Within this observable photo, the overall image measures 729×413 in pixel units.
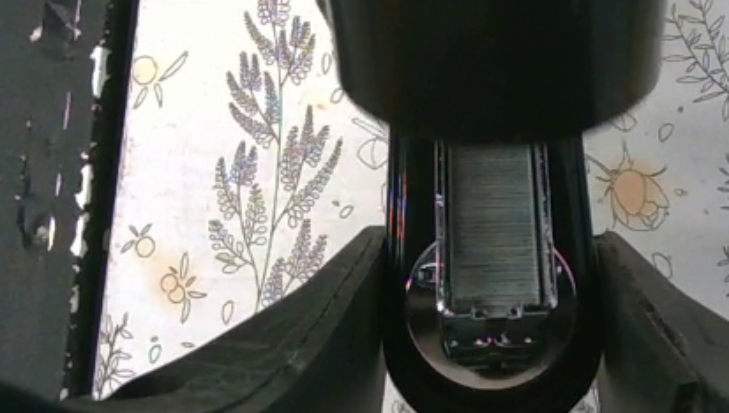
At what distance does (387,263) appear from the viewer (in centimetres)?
12.8

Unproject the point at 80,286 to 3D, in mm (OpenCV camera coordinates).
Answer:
(-80, 23, 239)

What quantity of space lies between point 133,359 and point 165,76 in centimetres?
8.2

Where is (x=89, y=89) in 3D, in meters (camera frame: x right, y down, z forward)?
(-0.080, -0.035, 0.239)

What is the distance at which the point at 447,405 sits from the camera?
12.1 centimetres

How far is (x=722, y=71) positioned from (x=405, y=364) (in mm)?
165

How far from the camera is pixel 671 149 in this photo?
8.47 inches

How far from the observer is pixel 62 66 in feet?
0.79

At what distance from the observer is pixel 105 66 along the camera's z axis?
240mm

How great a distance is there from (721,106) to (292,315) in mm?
164

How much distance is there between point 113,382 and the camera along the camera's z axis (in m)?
0.24

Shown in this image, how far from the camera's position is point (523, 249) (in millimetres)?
118

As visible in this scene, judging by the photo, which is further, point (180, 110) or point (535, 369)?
point (180, 110)

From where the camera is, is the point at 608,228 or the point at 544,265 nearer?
the point at 544,265

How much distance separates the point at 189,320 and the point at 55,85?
0.08 meters

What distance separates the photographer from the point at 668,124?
0.707ft

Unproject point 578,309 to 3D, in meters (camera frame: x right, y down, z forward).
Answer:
(0.028, 0.014, 0.098)

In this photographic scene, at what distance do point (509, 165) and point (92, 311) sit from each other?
160 millimetres

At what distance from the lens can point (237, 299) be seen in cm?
23.2

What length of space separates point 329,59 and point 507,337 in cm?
13.4

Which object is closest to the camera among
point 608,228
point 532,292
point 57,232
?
point 532,292

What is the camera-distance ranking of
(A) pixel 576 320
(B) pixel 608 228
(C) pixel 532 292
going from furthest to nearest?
(B) pixel 608 228, (C) pixel 532 292, (A) pixel 576 320
